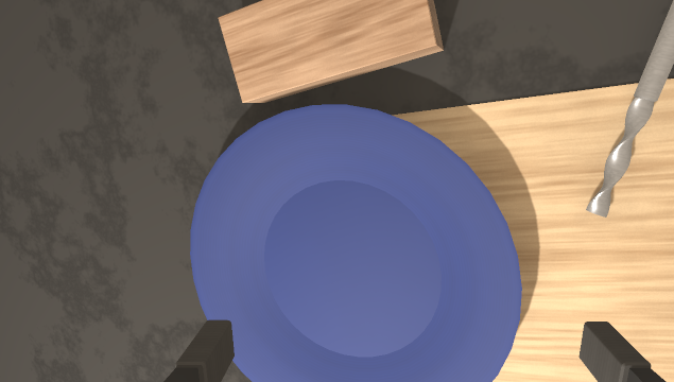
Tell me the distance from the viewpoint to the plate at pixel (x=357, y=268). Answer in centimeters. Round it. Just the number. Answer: 27
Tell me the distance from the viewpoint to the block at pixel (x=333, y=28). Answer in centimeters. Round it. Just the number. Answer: 22
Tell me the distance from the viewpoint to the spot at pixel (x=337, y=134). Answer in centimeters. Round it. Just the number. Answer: 24
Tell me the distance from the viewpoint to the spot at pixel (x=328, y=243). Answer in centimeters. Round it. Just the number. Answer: 27
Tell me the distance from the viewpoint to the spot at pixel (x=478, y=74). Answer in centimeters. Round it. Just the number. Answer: 22
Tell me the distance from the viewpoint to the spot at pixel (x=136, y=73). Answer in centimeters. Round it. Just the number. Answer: 30
